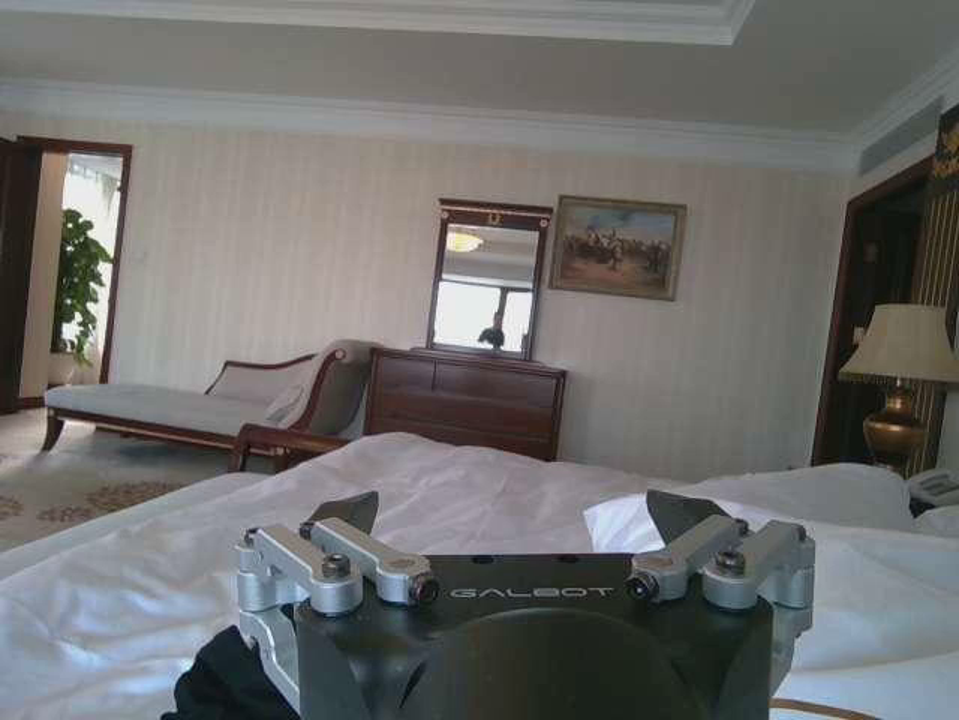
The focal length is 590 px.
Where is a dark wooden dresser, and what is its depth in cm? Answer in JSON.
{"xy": [457, 398], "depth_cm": 331.2}
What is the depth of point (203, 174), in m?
3.944
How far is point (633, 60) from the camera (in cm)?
287.1
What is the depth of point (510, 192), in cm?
369.9
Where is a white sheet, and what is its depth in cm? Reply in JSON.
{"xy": [108, 618], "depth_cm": 60.7}
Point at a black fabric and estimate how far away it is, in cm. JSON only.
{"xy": [228, 686], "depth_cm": 45.0}
